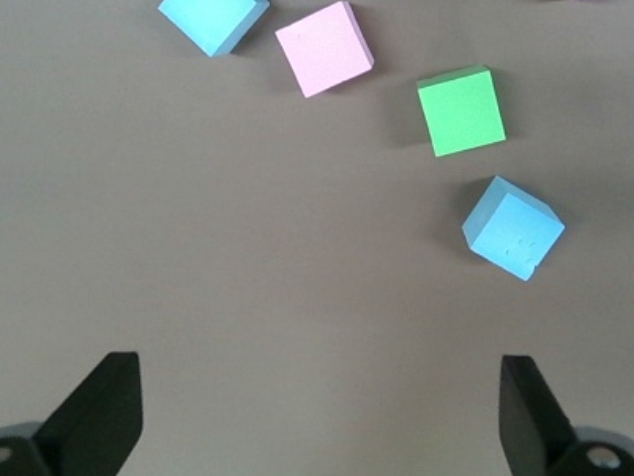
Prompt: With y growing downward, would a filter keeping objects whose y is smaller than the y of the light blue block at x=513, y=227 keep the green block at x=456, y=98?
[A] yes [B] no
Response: [A]

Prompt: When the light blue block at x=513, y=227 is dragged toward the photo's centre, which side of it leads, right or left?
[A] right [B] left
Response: [B]

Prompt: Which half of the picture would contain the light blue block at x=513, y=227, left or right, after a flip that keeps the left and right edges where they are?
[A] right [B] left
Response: [A]

